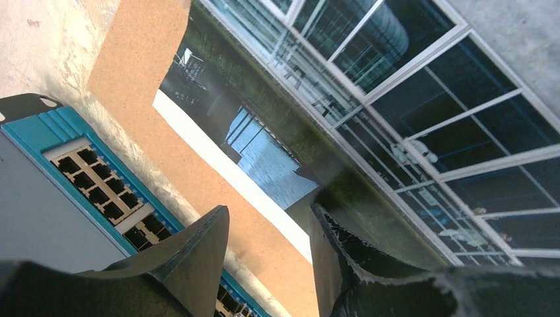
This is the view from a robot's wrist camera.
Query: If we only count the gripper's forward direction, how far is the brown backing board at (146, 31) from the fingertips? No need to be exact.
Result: 0.07 meters
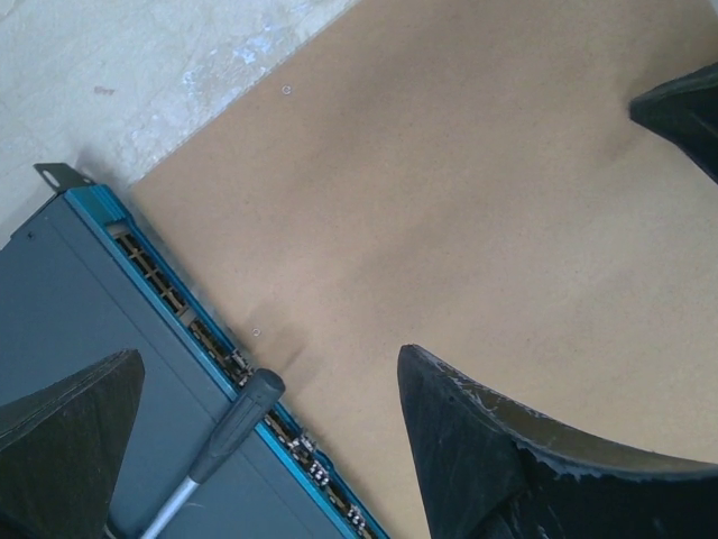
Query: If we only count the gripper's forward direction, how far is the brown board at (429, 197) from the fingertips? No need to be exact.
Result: 0.13 meters
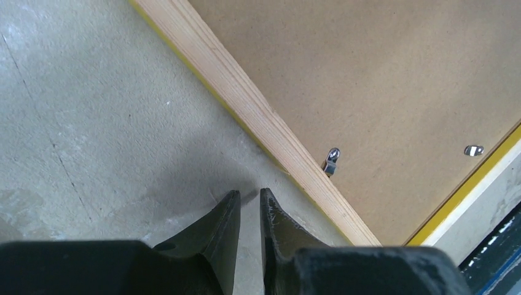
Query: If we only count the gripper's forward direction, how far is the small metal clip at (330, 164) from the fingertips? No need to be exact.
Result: 0.02 meters
